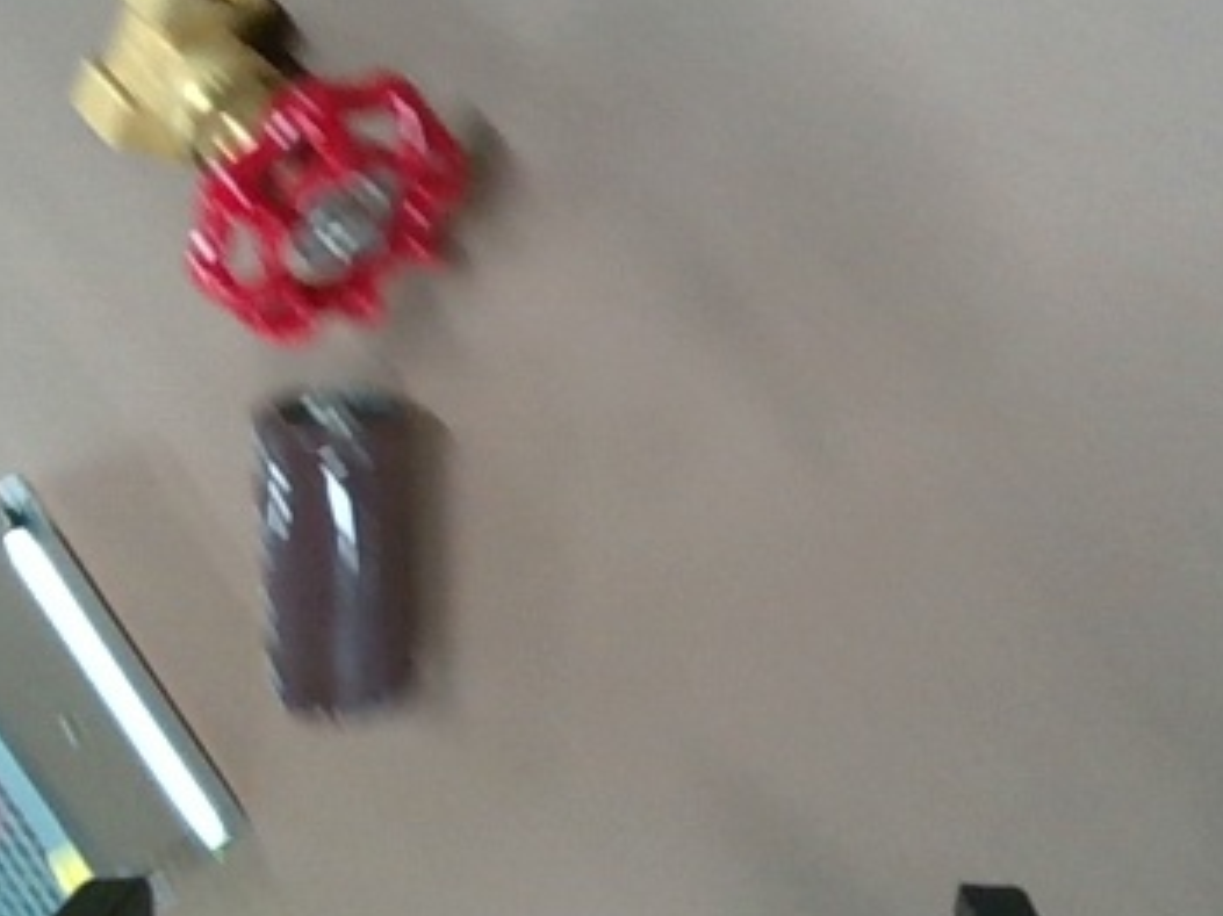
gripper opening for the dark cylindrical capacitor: 3.0 cm
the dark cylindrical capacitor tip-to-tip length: 6.4 cm
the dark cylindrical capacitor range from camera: 25.8 cm
